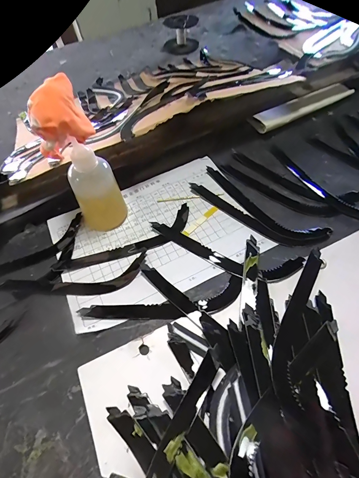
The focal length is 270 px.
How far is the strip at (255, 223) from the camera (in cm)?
39.3
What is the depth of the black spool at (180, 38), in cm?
70.3
